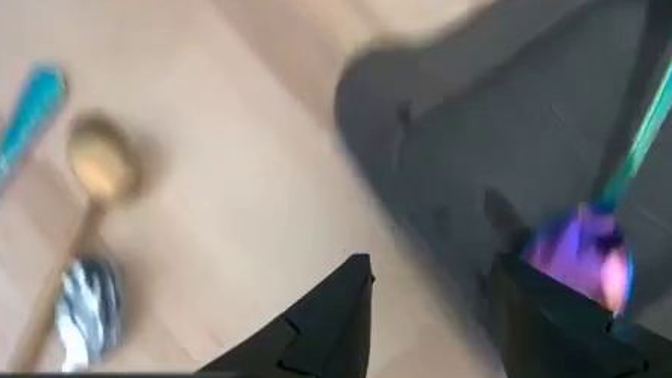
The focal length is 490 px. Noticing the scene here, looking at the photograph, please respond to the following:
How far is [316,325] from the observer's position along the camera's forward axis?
7.1cm

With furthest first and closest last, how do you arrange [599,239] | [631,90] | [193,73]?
[193,73] > [631,90] > [599,239]

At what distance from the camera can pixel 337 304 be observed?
7.8 cm

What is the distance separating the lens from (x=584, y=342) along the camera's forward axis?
0.064 meters

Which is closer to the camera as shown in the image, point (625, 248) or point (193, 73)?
point (625, 248)

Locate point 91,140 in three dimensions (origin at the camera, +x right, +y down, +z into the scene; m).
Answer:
(-0.105, -0.021, 0.227)

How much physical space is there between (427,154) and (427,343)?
84 mm

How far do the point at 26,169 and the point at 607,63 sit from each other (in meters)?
0.278

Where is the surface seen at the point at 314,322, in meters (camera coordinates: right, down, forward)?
(-0.003, 0.019, 0.072)

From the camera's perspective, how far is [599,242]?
0.182 m

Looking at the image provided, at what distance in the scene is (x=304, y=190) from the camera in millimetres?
229

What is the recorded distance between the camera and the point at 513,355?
0.292 ft

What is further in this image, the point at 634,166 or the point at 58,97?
the point at 58,97

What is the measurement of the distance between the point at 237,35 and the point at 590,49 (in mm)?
164

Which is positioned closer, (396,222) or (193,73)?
(396,222)

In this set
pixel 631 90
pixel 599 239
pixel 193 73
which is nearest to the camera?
pixel 599 239

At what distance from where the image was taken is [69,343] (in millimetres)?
234

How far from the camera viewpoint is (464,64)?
218 millimetres

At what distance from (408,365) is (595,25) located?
17.3 centimetres

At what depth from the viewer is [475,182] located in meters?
0.213

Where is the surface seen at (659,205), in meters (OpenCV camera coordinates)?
(0.138, 0.007, 0.195)

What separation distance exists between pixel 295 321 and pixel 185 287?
0.576 ft
